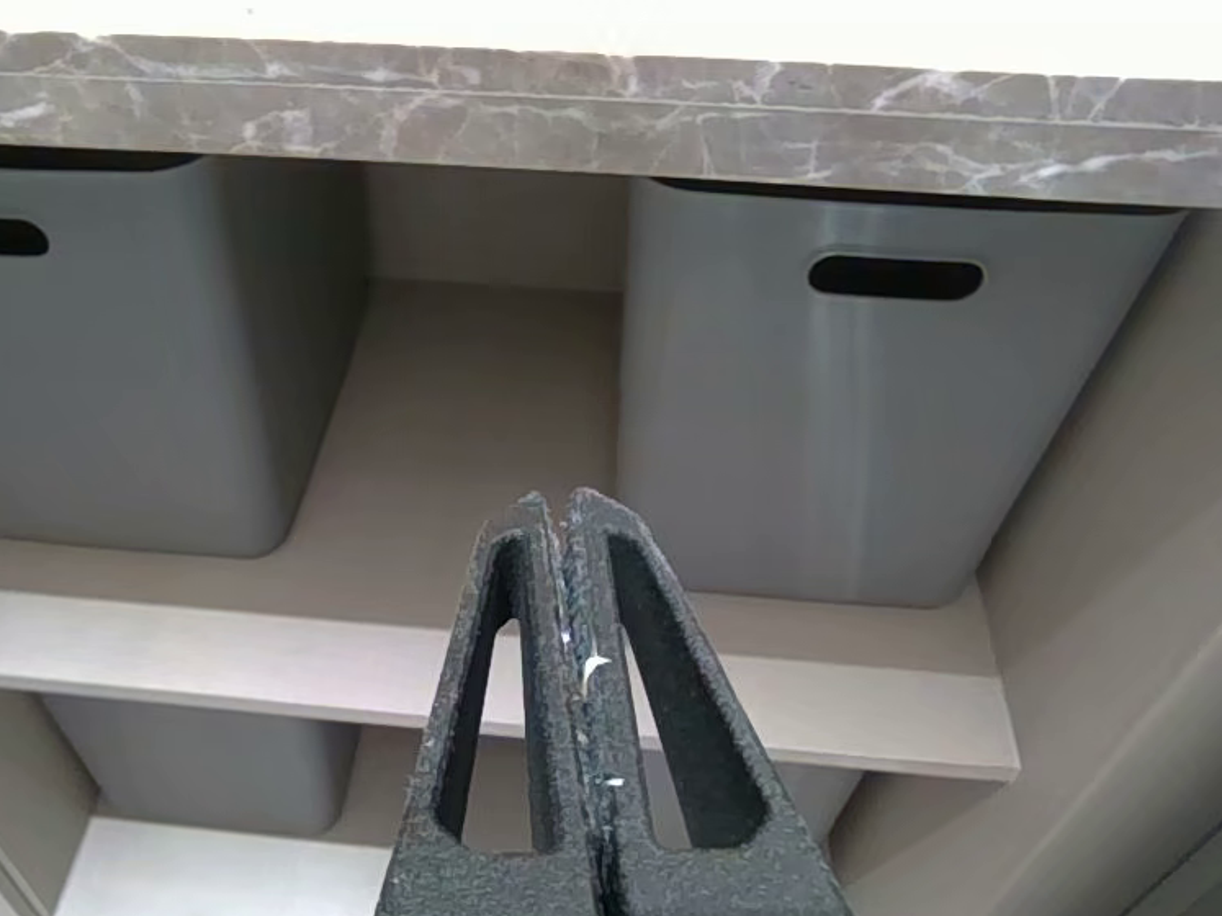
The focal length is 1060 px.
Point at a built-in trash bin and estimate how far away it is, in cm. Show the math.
Location: (864, 341)
Endpoints: (620, 382), (1067, 409)
Apparent span = sqrt((1067 - 620)**2 + (409 - 382)**2) = 448 px
Actual span ~ 22.9 cm
Distance from the camera = focal length * actual span / apparent span = 1060 * 22.9 / 448 = 54.2 cm
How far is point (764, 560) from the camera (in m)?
0.653
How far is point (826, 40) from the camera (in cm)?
28.6
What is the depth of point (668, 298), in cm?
51.4
